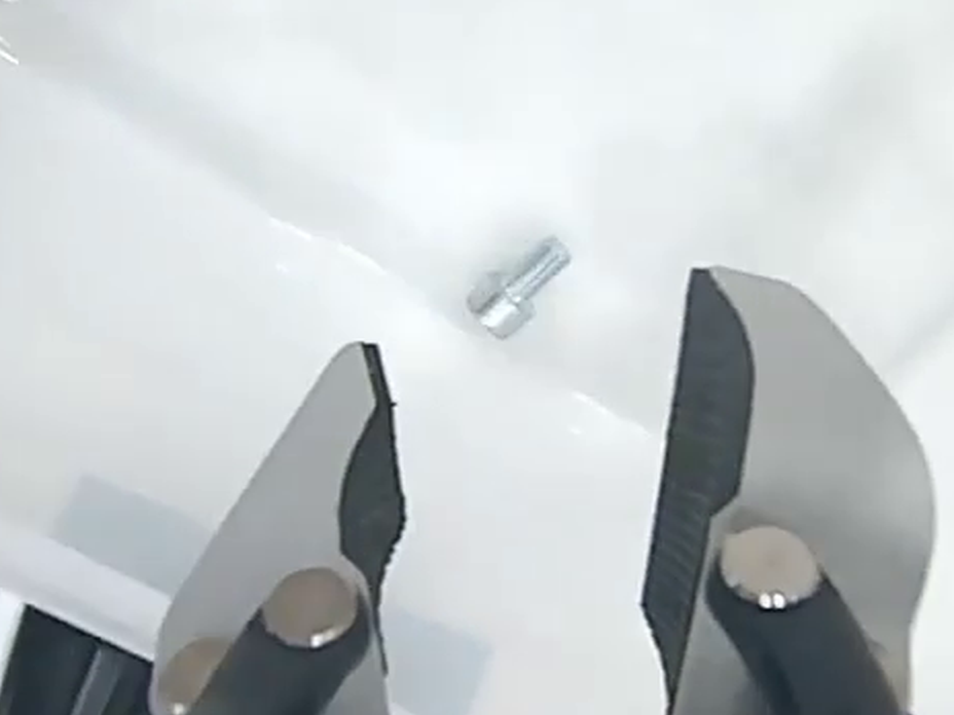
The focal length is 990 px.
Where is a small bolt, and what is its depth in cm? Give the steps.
Position in the image: (517, 290)
Edge pixels: (481, 326), (562, 245)
Span in the image = sqrt((562 - 481)^2 + (326 - 245)^2) = 115 px
Real span ≈ 2.6 cm
Distance = focal length * real span / span in the image = 990 * 2.6 / 115 = 22.4 cm
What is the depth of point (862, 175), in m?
0.193
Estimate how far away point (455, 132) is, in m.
0.194
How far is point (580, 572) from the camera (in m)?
0.259
